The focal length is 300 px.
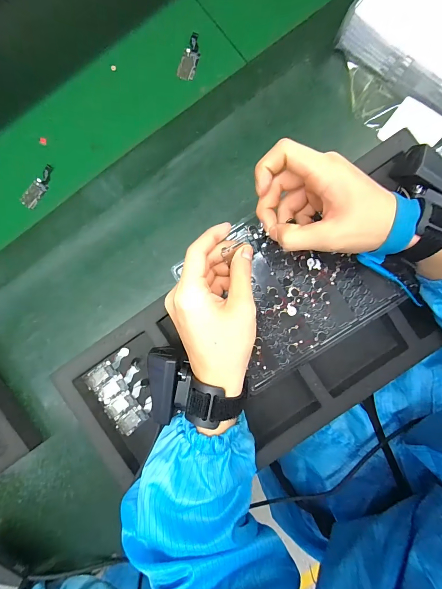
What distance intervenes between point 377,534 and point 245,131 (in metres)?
0.46

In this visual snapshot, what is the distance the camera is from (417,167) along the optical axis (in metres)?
0.25

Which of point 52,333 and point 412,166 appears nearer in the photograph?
point 412,166

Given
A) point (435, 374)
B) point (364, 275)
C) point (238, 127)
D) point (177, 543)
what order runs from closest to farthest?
point (177, 543), point (364, 275), point (238, 127), point (435, 374)

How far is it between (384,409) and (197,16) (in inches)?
22.95

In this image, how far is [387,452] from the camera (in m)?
0.40

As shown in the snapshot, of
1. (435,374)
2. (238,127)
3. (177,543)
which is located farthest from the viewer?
(435,374)

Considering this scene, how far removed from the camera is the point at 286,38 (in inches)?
14.45

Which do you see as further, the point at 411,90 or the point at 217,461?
the point at 411,90

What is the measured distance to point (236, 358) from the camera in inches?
9.72

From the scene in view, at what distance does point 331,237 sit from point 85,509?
0.42 metres

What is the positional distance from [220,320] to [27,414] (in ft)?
0.98

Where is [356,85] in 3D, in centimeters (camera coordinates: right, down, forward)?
(16.2, -24.9, 35.4)

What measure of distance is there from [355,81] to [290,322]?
0.979 feet

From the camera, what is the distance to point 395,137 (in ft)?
1.07

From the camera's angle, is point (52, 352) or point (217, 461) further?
point (52, 352)

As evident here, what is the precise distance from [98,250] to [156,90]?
0.22m

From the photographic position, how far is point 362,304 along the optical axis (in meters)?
0.33

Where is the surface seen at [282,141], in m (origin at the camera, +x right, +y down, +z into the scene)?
(0.048, -0.120, 0.233)

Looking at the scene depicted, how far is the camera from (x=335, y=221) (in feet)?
0.77

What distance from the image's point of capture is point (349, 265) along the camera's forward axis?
0.32 meters

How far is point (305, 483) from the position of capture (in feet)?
1.48

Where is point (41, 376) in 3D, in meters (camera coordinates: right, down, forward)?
(-0.230, 0.105, 0.379)
